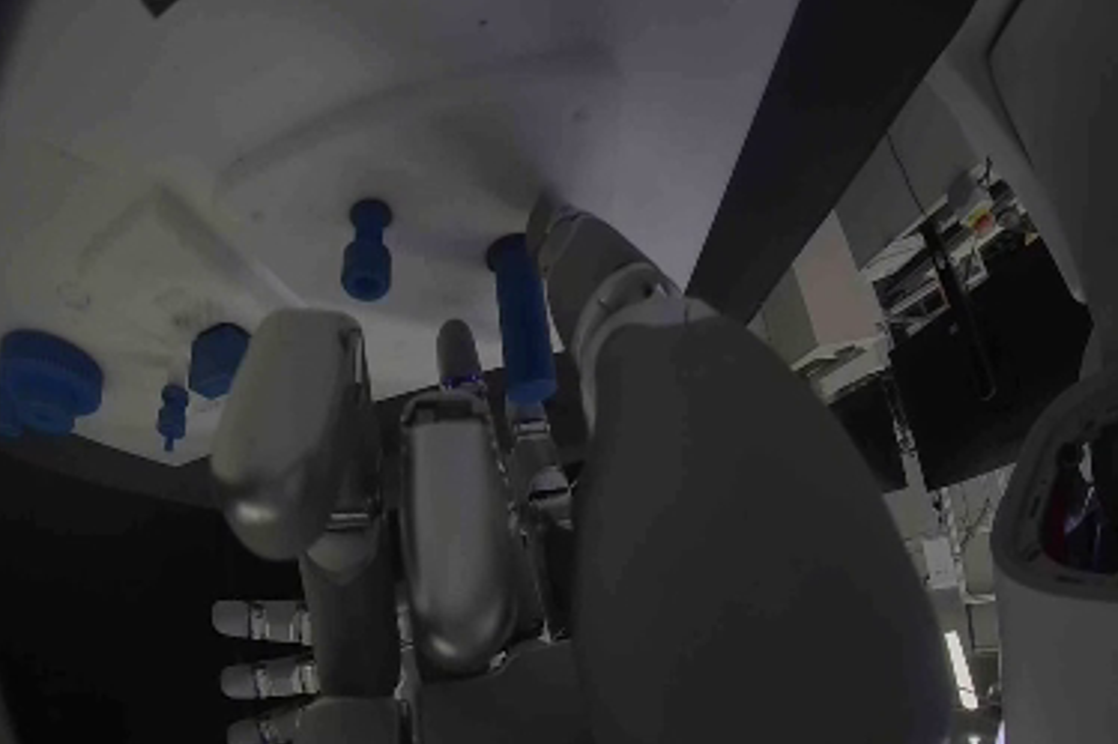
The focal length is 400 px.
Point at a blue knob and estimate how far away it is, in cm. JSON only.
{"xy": [366, 273], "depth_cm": 8.8}
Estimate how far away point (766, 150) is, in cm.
13.2
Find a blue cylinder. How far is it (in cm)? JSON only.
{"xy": [530, 377], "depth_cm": 11.8}
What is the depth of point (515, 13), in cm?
7.0
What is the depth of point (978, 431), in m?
0.733
